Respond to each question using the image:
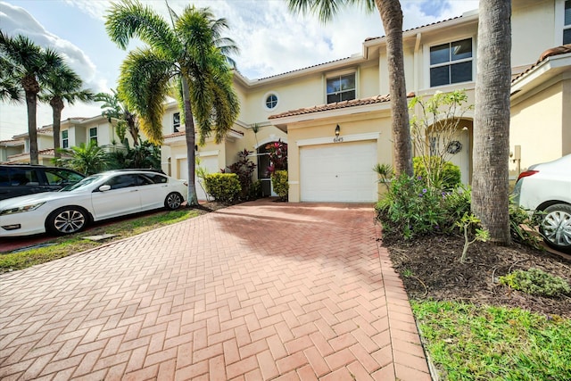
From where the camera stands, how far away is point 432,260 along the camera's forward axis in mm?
3084

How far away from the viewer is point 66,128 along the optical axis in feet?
62.5

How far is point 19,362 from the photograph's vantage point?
179 cm

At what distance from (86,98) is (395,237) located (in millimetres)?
21695

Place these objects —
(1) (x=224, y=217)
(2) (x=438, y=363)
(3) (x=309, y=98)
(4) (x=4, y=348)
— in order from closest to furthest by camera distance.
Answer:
(2) (x=438, y=363), (4) (x=4, y=348), (1) (x=224, y=217), (3) (x=309, y=98)

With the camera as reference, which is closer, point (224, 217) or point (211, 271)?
point (211, 271)

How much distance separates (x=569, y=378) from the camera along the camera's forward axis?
1397 mm

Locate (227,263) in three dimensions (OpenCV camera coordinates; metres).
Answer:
(-0.99, 1.23, 3.56)

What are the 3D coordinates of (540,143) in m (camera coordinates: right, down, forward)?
(7.39, -1.37, 6.12)

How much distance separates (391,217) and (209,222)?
5.05 metres

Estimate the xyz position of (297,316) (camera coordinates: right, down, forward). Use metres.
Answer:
(0.13, 1.32, 2.21)

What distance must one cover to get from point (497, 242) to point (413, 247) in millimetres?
1097

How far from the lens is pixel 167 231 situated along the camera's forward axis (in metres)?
5.66

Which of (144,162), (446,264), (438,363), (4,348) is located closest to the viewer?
(438,363)

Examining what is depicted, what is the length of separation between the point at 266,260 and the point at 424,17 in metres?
11.3

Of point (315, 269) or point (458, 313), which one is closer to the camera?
point (458, 313)

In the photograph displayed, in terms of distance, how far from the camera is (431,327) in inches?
75.4

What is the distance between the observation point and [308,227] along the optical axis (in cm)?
541

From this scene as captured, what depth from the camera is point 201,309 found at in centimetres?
240

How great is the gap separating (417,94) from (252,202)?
28.3 ft

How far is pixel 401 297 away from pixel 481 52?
3946 millimetres

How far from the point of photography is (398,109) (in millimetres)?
4895

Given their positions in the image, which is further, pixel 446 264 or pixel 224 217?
pixel 224 217
